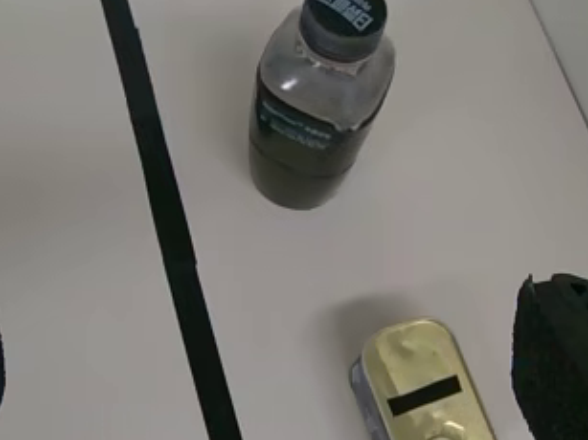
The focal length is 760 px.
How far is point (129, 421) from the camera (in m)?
0.42
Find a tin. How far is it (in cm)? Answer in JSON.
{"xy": [429, 414], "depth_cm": 40.8}
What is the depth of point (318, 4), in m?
0.35
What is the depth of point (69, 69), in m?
0.50
